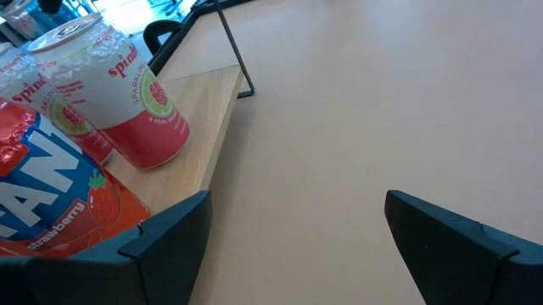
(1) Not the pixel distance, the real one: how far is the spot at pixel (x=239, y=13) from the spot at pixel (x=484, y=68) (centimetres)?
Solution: 55.8 cm
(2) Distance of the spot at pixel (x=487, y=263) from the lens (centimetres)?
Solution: 6.2 cm
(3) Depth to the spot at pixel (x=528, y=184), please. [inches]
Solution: 7.8 in
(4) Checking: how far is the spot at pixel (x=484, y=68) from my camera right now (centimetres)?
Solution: 29.2 cm
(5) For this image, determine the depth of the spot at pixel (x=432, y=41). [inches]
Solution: 13.9 in
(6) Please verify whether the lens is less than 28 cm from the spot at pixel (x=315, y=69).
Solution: no
